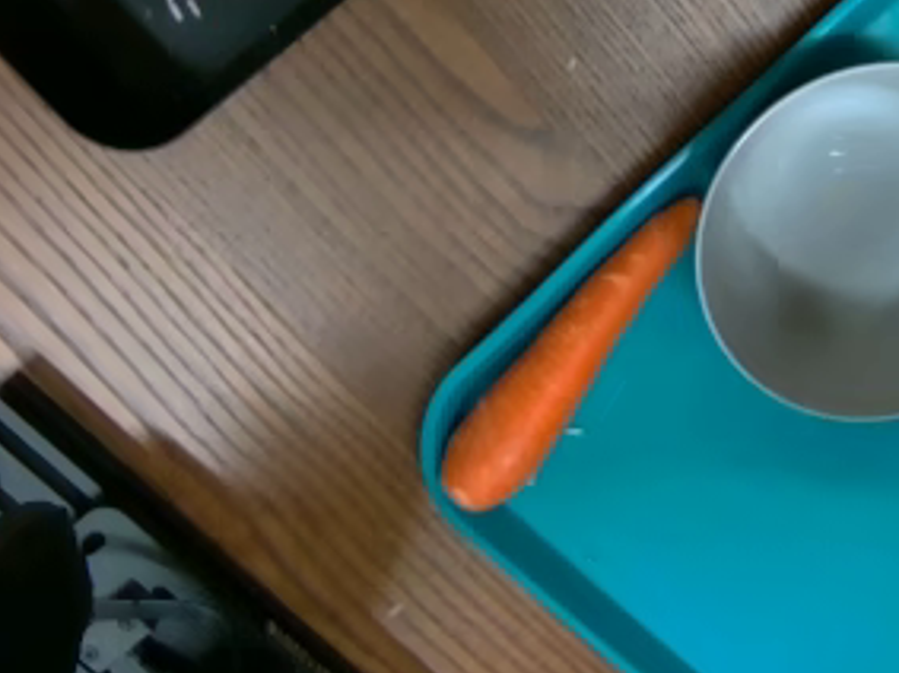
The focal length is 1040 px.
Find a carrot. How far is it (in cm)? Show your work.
Position in the image: (506, 433)
Opposite edges: (460, 502), (676, 204)
Apparent size = √((676 - 460)² + (502 - 204)²) = 368 px
True size ≈ 13.0 cm
Depth = focal length · true size / apparent size = 1040 · 13.0 / 368 = 36.7 cm
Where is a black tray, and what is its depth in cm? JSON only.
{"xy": [135, 68], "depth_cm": 34.3}
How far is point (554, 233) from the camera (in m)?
0.369
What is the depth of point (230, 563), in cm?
39.4
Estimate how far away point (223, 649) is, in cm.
37.2
